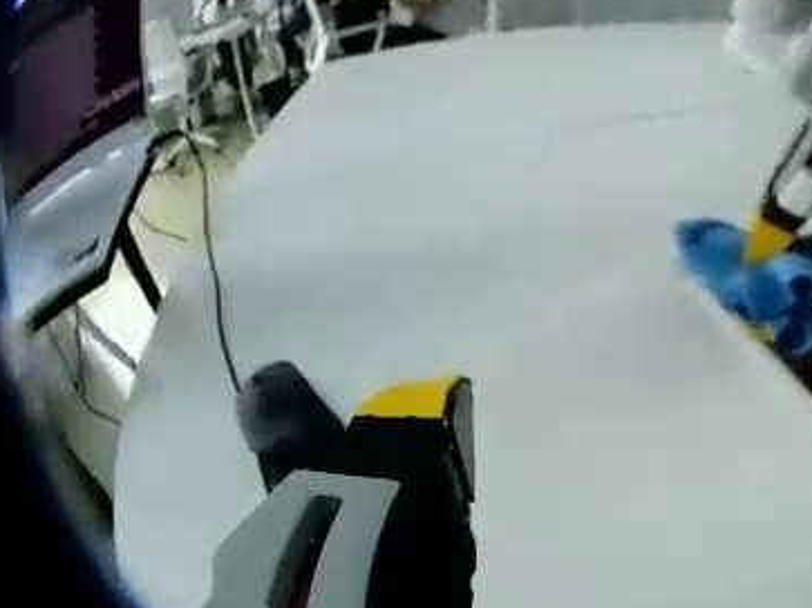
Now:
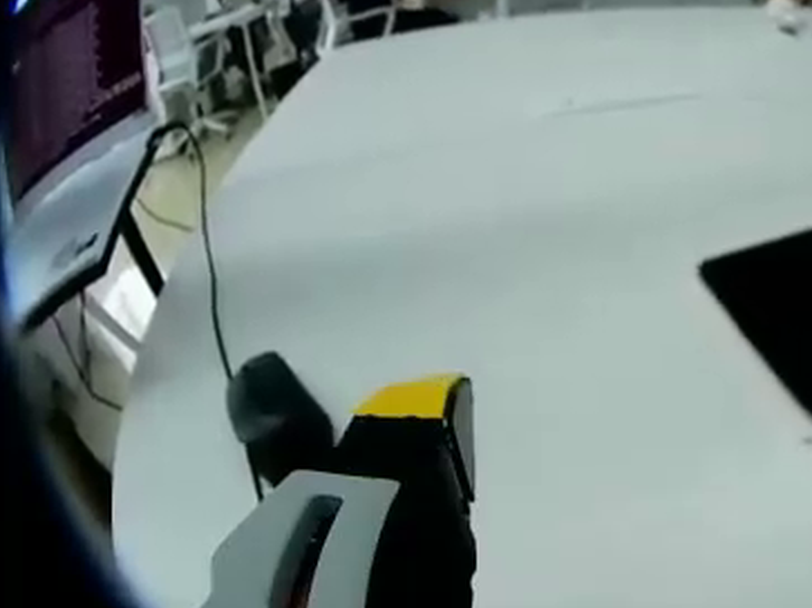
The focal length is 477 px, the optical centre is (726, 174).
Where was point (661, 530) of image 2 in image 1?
[679, 526]
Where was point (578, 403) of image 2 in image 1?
[591, 405]
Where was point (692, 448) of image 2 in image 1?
[706, 445]
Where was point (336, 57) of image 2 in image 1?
[329, 70]
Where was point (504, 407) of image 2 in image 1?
[517, 411]
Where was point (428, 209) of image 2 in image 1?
[430, 219]
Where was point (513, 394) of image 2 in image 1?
[525, 398]
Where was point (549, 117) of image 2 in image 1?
[546, 129]
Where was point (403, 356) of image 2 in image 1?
[412, 363]
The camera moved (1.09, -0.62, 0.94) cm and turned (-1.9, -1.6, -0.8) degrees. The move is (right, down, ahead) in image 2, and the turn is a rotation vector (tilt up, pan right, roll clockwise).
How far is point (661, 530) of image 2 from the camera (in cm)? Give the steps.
In image 1: (679, 526)
Lens distortion: too large to triangulate
Estimated depth ≈ 16.7 cm
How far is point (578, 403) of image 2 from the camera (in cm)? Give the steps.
In image 1: (591, 405)
Lens distortion: too large to triangulate
Estimated depth ≈ 22.3 cm
